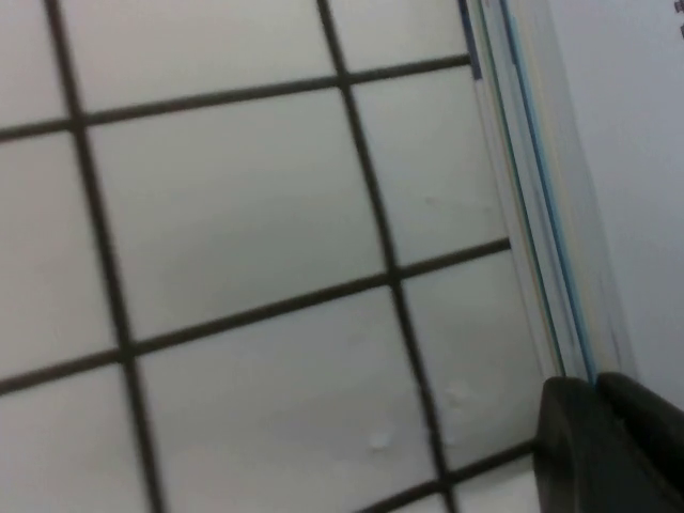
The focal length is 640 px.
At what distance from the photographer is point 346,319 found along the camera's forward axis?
0.156m

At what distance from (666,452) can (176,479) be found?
0.315 ft

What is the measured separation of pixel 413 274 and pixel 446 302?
1.1 centimetres

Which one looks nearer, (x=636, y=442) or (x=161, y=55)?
(x=636, y=442)

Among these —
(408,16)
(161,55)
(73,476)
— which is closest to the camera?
(73,476)

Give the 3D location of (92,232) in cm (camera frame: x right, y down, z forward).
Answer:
(-5.4, -0.7, 14.3)

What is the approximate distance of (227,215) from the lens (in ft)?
0.499

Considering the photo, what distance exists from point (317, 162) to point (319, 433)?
0.066m

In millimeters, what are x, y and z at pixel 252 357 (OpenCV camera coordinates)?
(-20, 21, 148)

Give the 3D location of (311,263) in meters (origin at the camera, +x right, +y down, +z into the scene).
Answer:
(-0.006, 0.000, 0.156)

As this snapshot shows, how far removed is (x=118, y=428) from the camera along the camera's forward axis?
13.7 cm

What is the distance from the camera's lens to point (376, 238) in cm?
16.2

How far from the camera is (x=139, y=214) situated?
0.479 feet

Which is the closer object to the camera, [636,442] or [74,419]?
[636,442]

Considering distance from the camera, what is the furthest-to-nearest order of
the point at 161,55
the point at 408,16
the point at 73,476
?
the point at 408,16 > the point at 161,55 > the point at 73,476

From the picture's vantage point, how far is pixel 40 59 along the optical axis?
146mm

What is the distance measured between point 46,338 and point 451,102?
0.116 meters

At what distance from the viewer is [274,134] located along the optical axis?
15.9cm

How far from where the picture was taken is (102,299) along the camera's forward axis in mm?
141

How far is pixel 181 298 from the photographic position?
0.146m

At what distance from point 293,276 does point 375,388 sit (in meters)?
0.034

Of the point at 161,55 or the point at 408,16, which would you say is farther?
the point at 408,16

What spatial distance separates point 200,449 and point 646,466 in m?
0.092
